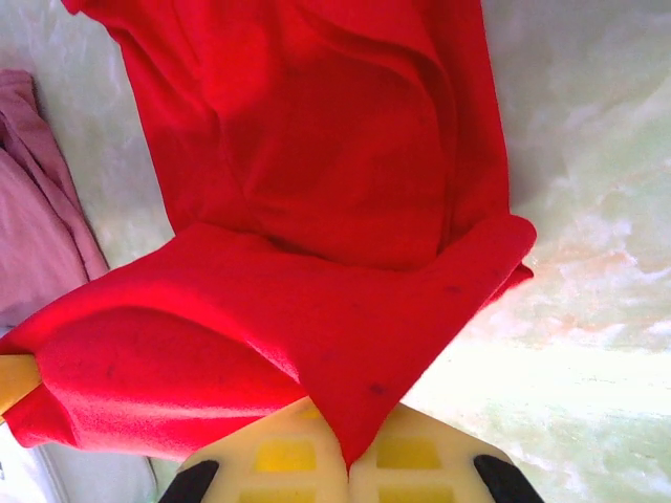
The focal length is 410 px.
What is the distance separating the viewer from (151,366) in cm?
16.6

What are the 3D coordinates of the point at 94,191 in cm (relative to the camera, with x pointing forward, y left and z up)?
(35.7, 21.5, 5.4)

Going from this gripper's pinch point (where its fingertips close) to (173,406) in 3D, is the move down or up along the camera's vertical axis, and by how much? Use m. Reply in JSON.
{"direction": "down", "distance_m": 0.026}

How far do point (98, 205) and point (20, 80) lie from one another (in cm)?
12.1

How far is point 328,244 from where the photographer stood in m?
0.226

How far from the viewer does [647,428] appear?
185 millimetres

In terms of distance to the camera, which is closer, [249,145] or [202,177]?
[249,145]

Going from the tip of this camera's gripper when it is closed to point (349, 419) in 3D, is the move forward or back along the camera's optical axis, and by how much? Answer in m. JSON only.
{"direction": "back", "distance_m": 0.017}

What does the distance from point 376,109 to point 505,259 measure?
9.6 centimetres

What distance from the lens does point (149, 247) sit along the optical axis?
33.8cm

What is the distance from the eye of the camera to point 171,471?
42.2cm

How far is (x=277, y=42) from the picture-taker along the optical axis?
0.697ft

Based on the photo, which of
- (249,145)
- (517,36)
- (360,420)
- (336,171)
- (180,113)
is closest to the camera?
(360,420)

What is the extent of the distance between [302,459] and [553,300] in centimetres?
16.3

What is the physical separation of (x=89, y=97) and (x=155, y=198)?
0.102 metres

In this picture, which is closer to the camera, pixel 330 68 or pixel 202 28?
pixel 330 68

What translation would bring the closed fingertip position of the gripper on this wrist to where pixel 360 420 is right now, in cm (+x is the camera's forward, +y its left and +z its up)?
(-1.8, -0.2, 0.5)

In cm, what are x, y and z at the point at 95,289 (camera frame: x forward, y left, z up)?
(19.0, 11.4, -1.8)

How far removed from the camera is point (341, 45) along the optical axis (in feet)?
0.640

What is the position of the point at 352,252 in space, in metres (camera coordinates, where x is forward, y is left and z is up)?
(0.221, -0.008, 0.000)

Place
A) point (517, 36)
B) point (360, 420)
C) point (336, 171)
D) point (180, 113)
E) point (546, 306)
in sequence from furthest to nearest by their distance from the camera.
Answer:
point (180, 113)
point (336, 171)
point (546, 306)
point (517, 36)
point (360, 420)

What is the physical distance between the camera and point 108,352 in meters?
0.176

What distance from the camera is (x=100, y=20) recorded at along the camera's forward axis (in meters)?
0.272

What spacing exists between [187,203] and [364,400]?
0.243 meters

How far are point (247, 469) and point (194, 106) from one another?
0.813ft

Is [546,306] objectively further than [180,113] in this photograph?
No

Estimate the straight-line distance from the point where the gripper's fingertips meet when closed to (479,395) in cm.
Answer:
15.7
